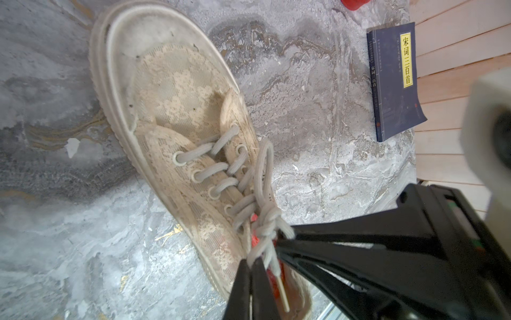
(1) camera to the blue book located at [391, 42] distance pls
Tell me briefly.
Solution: Somewhere near 0.322 metres.
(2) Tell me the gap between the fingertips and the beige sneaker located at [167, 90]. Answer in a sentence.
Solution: I estimate 0.112 metres.
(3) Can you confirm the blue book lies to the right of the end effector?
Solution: yes
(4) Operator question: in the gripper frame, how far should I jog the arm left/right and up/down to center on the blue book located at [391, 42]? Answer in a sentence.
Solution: To center the blue book located at [391, 42] on the tool axis, the gripper moves 0.254 metres to the right and 0.125 metres up.
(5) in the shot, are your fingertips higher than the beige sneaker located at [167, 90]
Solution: No.
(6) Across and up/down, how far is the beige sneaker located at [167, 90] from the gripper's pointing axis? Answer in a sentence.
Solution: Move the gripper 0.054 metres to the left and 0.075 metres up.
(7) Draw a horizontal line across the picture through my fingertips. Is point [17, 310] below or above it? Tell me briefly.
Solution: Point [17, 310] appears below the fingertips in the picture.
